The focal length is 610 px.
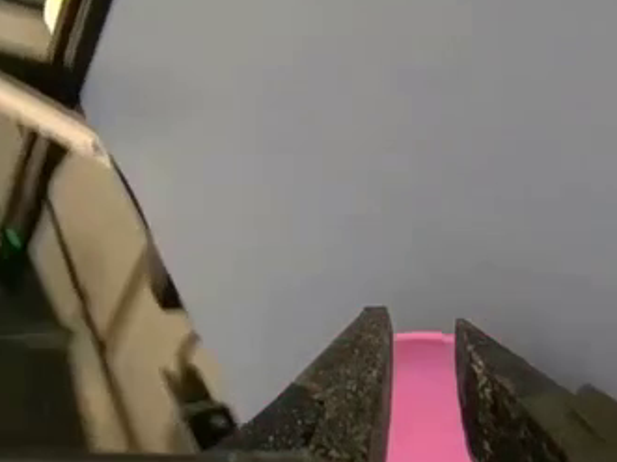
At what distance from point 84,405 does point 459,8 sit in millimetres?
2316

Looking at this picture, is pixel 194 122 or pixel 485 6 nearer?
pixel 485 6

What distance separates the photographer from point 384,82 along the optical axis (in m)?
0.301

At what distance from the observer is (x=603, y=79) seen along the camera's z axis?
0.218 meters

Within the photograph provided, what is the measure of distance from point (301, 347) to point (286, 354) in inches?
0.53

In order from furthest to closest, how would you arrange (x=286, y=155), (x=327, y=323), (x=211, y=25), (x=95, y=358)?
1. (x=95, y=358)
2. (x=211, y=25)
3. (x=286, y=155)
4. (x=327, y=323)

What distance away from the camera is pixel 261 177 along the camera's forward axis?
0.374m

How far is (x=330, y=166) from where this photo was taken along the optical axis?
0.327 meters

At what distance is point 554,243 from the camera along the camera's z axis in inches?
9.02

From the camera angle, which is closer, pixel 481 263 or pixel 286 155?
pixel 481 263

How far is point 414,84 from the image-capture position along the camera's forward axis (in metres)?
0.286

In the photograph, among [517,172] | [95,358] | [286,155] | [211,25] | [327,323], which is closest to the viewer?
[517,172]

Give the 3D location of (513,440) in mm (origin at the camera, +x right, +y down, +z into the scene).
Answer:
(25, 26, 73)

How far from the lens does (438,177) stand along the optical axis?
0.892 feet

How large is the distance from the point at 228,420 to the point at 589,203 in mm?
237

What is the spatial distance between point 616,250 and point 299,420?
0.608 feet

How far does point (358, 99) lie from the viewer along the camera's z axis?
0.314 metres

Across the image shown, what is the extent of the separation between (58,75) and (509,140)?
0.494 metres

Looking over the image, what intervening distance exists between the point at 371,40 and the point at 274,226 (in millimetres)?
120

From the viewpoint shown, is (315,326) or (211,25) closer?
(315,326)

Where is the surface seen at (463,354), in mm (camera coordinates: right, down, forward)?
(25, 20, 95)

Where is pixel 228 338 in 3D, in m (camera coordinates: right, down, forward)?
(-0.050, 0.067, 0.386)

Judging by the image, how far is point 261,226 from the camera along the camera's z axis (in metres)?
0.369
